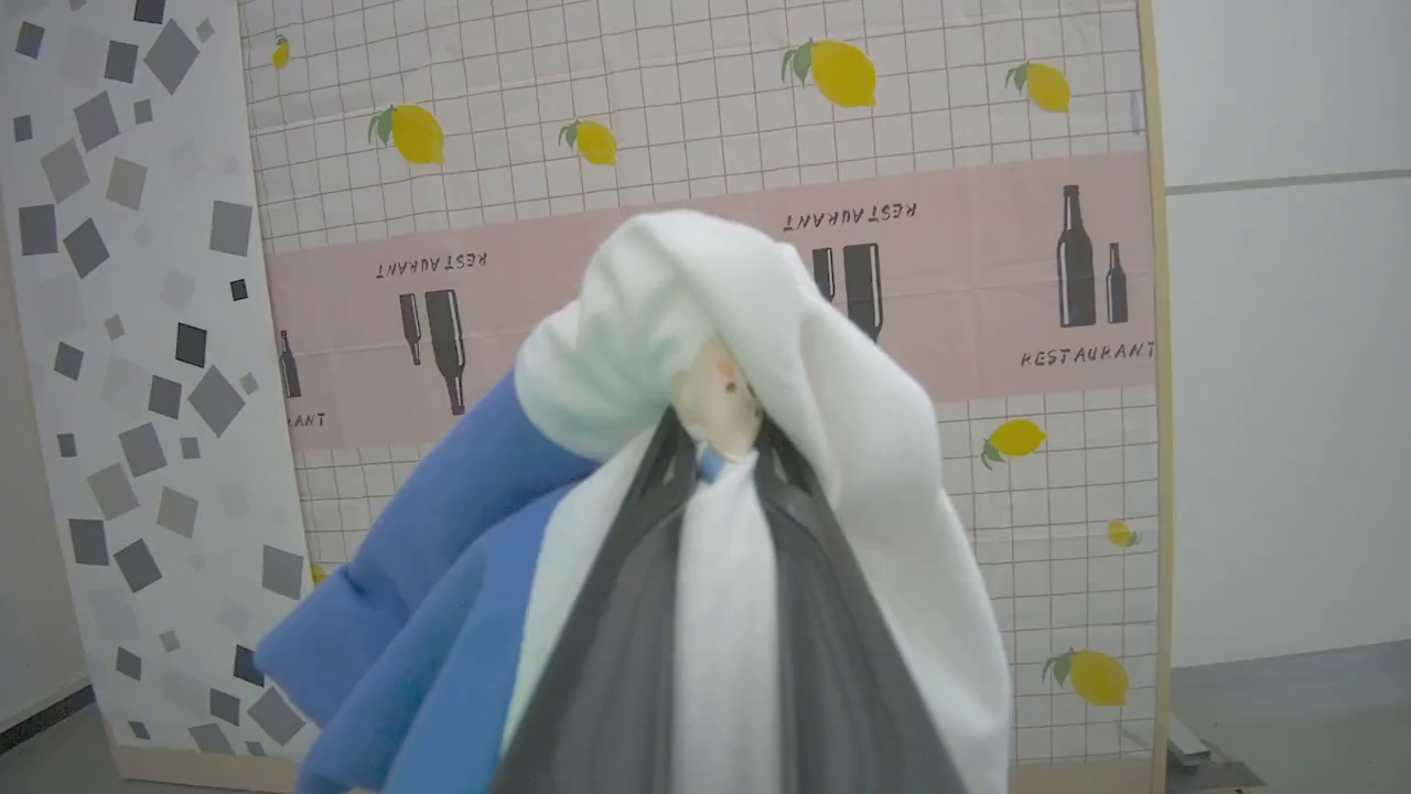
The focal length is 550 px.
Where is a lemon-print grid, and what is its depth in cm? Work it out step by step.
Pixel: (658, 67)
Edge pixels: (251, 126), (1136, 52)
Span in the image = √((1136 - 251)² + (126 - 52)²) = 888 px
True span ≈ 125.9 cm
Distance = focal length · true span / span in the image = 550 · 125.9 / 888 = 78.0 cm
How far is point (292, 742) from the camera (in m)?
0.903
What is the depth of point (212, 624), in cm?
89.1
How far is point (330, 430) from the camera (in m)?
0.836
